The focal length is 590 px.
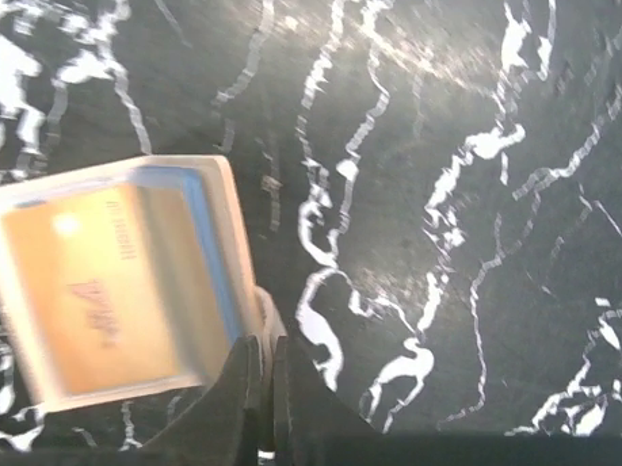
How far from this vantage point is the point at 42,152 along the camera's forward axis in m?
0.239

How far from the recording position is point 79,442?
26.7 cm

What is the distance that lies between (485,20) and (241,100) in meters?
0.099

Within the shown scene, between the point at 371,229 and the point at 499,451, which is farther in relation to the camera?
the point at 371,229

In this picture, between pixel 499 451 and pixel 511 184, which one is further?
pixel 511 184

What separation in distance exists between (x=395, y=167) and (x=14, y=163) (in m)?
0.158

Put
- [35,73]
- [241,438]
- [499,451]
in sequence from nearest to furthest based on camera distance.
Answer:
[499,451] → [241,438] → [35,73]

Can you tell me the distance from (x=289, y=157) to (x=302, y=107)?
2.0 centimetres

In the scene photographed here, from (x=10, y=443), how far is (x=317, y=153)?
0.199 m

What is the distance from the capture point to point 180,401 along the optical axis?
26.3cm

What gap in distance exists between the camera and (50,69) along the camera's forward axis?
9.17 inches

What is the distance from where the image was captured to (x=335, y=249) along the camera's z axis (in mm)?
251

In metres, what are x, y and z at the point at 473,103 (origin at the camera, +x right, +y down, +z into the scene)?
(0.064, -0.051, 0.240)

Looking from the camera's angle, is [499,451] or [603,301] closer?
[499,451]

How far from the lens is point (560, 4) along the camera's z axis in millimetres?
234

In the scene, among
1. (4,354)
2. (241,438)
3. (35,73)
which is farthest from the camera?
(4,354)

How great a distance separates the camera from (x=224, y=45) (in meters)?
0.233

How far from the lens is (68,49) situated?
23.1cm

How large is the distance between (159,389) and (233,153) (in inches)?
4.36

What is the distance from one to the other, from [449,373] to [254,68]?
156 mm

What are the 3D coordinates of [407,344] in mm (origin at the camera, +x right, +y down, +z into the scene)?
(42, 50, 260)

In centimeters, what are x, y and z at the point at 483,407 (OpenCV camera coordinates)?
(7.8, 8.0, 26.7)

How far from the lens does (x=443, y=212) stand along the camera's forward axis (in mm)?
249
